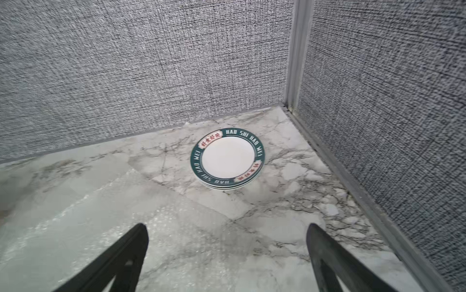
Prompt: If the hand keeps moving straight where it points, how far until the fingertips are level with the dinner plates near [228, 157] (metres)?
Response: About 0.300 m along the axis.

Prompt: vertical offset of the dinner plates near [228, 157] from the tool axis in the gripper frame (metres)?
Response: Shift 0.133 m down.

